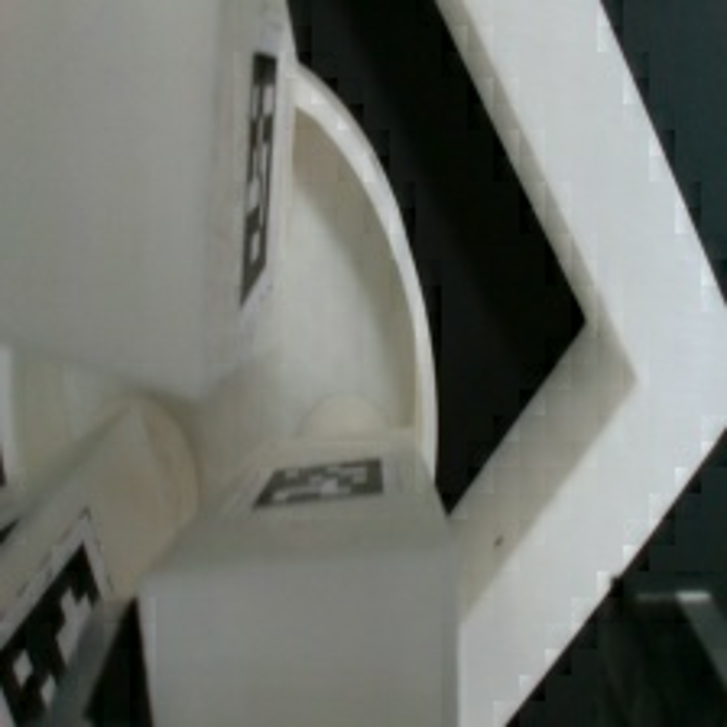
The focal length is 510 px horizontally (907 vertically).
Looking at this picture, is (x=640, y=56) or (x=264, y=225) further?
(x=640, y=56)

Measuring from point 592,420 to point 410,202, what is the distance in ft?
0.18

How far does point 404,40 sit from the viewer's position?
0.13 m

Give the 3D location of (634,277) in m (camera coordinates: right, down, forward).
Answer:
(0.058, -0.010, 0.113)

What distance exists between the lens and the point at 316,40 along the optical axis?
13.2 cm

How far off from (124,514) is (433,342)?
82 millimetres

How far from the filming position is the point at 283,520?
0.07 meters

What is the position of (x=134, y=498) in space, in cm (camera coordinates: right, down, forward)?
(-5.3, 1.8, 11.7)

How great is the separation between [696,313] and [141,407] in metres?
0.13

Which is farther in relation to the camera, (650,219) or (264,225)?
(650,219)

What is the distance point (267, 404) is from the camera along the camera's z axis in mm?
139

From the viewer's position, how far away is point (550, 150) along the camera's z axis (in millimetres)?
109

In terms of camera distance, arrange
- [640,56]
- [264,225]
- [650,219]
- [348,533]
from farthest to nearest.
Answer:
[640,56], [650,219], [264,225], [348,533]

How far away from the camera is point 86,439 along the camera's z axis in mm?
115

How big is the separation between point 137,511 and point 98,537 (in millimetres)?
11

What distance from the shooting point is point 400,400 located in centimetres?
13.6

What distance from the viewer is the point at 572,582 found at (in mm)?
123

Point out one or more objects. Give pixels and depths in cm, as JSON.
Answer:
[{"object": "tagged leg", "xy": [309, 602], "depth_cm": 5.7}]
